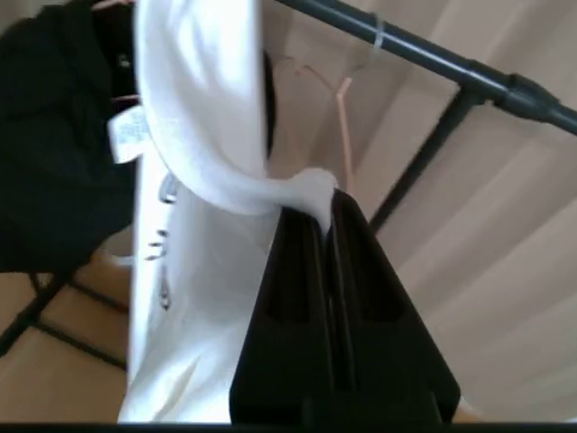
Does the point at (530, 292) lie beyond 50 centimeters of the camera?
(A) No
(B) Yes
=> (B) Yes
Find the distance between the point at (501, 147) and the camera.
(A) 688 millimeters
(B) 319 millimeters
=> (A) 688 millimeters
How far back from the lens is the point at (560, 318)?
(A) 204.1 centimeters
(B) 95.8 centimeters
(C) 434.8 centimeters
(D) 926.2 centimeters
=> (B) 95.8 centimeters
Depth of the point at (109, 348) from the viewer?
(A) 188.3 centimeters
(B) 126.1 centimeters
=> (B) 126.1 centimeters
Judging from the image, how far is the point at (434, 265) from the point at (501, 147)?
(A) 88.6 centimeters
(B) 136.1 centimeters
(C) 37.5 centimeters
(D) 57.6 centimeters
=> (C) 37.5 centimeters
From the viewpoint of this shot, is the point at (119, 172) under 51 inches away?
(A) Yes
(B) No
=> (A) Yes
